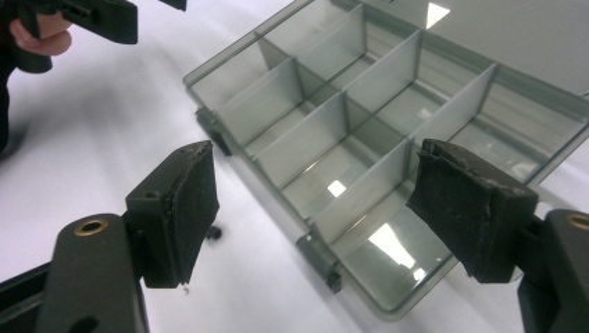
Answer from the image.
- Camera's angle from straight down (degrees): 34
